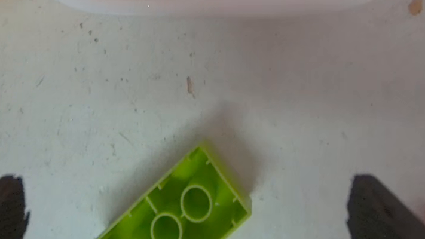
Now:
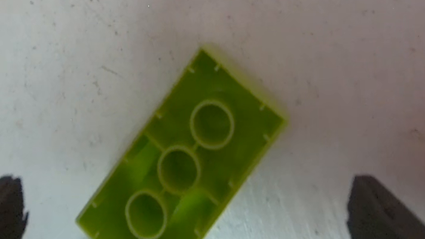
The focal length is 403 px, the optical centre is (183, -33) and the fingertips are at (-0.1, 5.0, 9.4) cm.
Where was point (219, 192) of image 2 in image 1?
out of view
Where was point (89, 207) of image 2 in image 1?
out of view
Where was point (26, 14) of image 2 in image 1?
[69, 77]
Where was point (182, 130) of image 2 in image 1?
[174, 202]
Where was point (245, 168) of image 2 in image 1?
out of view
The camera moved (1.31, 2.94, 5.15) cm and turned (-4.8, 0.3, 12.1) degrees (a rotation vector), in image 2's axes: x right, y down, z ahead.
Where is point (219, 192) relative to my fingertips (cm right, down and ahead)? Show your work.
In image 1: out of view, so can't triangulate
Estimated depth ≈ 12.1 cm
Right of the camera ≈ 1.1 cm
Down from the camera ≈ 6.3 cm
Offset = (right, down, depth) - fingertips = (1.1, 6.3, 12.1) - (-0.1, 5.0, 9.4) = (1.2, 1.3, 2.7) cm
Between the fingers? no
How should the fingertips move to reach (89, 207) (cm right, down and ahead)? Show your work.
In image 1: out of view, so can't triangulate
Estimated depth ≈ 12.5 cm
Right of the camera ≈ -2.9 cm
Down from the camera ≈ 7.0 cm
Offset = (right, down, depth) - fingertips = (-2.9, 7.0, 12.5) - (-0.1, 5.0, 9.4) = (-2.8, 2.0, 3.1) cm
Between the fingers? no
